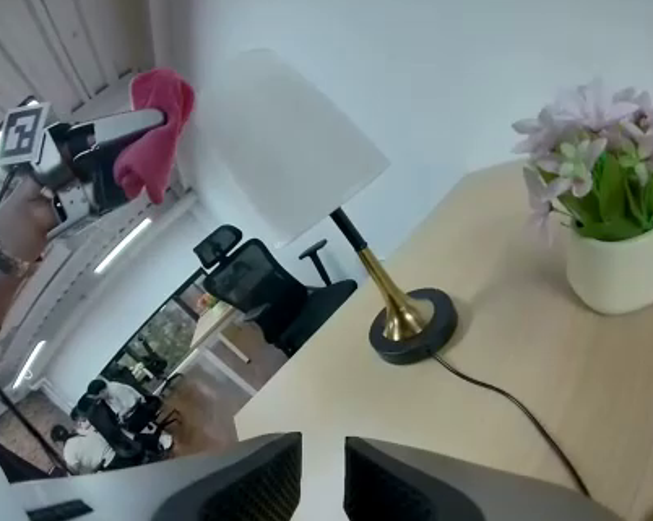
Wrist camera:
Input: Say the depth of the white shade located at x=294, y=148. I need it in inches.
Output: ~8.7 inches
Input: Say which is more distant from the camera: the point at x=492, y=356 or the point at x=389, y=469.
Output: the point at x=492, y=356
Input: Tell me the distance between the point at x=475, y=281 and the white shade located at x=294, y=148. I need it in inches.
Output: ~12.2 inches
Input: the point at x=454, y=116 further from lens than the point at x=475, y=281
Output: yes
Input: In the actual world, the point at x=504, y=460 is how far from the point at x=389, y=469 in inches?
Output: ~6.6 inches
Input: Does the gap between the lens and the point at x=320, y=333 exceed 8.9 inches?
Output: yes
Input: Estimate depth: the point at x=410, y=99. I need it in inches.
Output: ~31.0 inches
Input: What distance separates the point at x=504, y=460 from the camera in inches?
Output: ~5.0 inches
